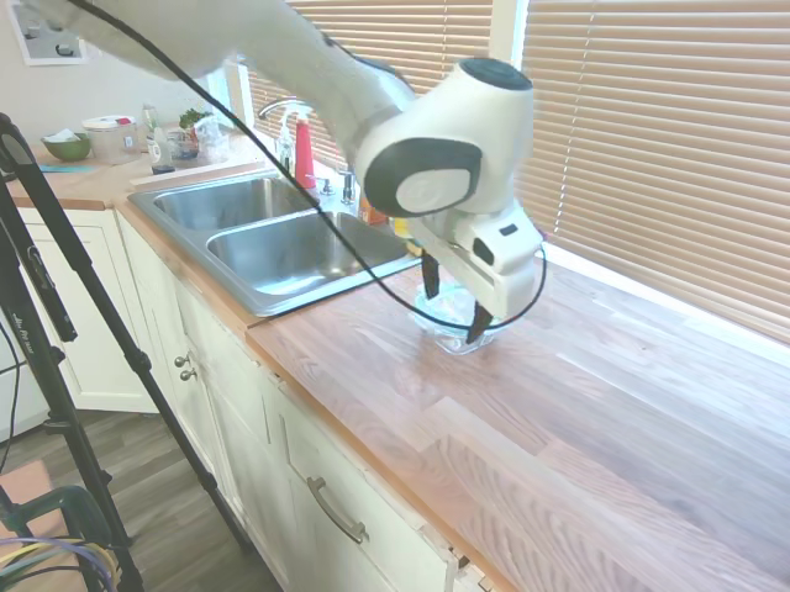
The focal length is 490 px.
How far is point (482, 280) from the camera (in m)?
0.552
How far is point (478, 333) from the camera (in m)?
0.643
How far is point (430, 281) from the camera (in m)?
0.673
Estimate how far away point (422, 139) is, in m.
0.408
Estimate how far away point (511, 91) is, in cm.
41.3
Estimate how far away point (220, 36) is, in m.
0.298
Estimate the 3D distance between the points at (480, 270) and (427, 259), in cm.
11.7
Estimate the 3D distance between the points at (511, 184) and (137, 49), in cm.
33.7
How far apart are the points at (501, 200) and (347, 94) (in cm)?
18.2
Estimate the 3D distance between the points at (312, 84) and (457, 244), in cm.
22.2
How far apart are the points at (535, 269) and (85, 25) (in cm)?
42.5
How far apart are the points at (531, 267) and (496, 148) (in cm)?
13.9
